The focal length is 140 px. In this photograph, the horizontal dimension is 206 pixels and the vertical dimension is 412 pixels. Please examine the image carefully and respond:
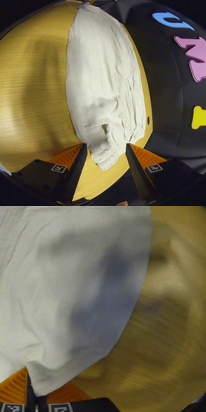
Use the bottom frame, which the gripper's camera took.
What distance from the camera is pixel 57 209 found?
0.10 m

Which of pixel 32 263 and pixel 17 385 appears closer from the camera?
pixel 17 385

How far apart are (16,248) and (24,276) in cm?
4.8

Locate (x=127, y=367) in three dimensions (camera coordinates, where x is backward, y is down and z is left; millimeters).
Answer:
(-111, 55, -27)

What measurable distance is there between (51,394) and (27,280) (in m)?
0.12

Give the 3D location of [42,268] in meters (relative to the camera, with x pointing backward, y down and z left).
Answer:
(-0.117, -0.044, 0.055)

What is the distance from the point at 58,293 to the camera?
11.5cm

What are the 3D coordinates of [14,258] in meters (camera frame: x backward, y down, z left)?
(-0.129, -0.070, 0.099)

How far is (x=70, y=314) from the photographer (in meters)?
0.11

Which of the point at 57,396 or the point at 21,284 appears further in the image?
the point at 21,284

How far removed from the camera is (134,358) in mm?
109

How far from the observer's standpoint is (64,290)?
0.371 feet

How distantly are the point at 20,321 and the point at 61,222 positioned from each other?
12.9 cm

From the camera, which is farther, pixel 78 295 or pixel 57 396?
pixel 78 295

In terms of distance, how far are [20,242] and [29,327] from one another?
11.6 centimetres

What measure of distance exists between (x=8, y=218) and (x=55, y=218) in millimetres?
90

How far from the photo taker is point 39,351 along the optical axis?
0.12 metres

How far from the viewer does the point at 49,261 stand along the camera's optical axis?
114 mm

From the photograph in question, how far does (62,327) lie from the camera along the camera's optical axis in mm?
115

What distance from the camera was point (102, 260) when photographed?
10.2cm

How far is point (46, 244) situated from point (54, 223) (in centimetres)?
2.7
